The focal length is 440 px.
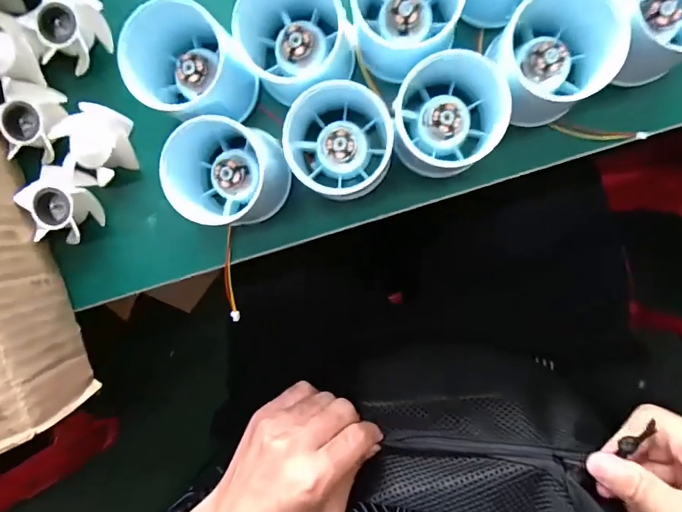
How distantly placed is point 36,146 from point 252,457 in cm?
23.6

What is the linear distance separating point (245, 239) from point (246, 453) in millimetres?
156

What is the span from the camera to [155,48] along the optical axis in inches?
8.97

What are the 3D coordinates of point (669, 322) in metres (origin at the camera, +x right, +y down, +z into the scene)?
(0.500, 0.101, 0.668)

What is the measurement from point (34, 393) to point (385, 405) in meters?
0.250

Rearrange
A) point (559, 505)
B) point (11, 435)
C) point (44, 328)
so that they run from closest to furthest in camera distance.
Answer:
point (11, 435) < point (44, 328) < point (559, 505)

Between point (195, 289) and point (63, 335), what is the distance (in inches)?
28.19

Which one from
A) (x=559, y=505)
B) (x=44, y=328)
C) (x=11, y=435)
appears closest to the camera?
(x=11, y=435)

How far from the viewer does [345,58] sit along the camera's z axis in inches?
9.35

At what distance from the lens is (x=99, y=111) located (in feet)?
0.817

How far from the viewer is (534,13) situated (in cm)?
22.5

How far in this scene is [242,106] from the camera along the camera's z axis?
24.7 cm

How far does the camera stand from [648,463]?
30.0 centimetres

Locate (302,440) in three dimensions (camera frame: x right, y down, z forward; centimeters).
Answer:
(-2.6, 12.2, 29.9)

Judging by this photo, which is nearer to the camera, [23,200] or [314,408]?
[23,200]

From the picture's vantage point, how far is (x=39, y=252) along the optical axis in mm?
265

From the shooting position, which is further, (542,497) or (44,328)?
(542,497)

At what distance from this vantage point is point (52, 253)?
0.275 metres

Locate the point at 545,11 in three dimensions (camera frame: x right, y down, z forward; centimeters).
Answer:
(10.5, -12.6, 22.3)

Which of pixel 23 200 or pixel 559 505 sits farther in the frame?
pixel 559 505

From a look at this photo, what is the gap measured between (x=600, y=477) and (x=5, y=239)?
391 millimetres

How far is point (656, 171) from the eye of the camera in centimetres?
64.8

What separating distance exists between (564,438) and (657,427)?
0.209 feet
